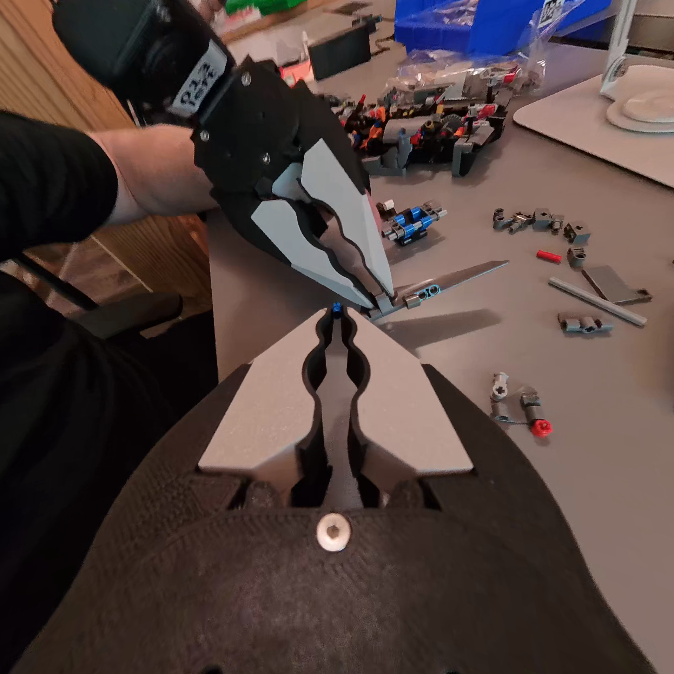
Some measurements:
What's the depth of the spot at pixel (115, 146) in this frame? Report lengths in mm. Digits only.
311
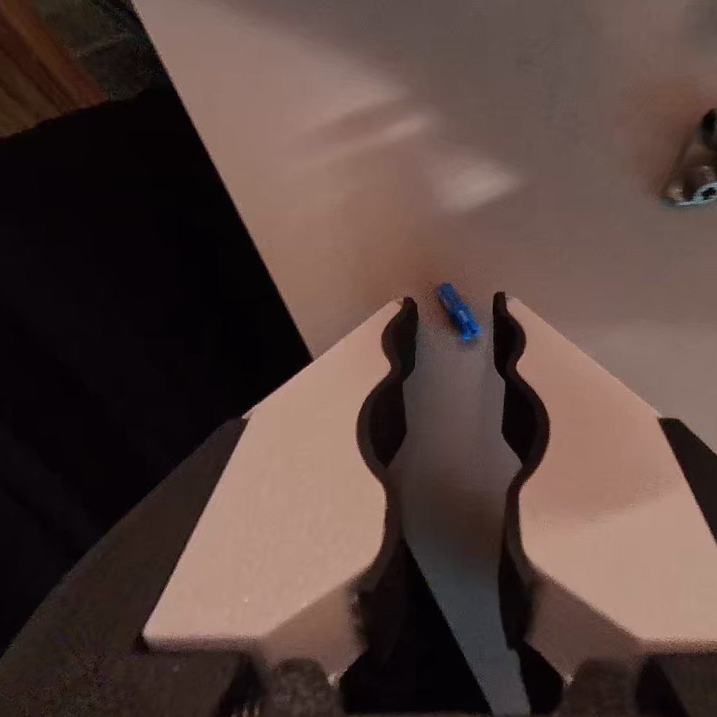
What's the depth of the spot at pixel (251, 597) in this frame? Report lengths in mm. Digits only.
70
